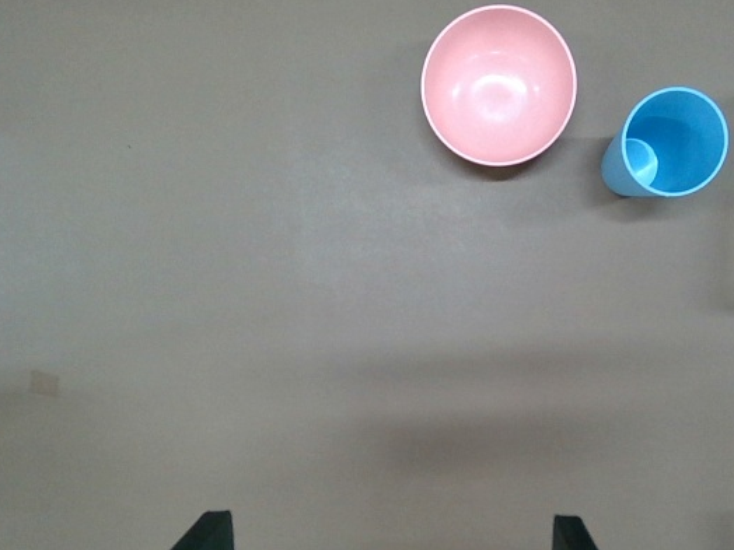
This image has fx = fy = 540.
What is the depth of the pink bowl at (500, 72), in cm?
47.7
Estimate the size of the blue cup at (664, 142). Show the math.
Real size ≈ 8.8 cm
Opposite edges: (612, 142), (727, 142)
Size in pixels = 727 - 612 = 115 px
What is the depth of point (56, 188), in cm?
53.9
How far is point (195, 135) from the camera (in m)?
0.531
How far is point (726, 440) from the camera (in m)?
0.554
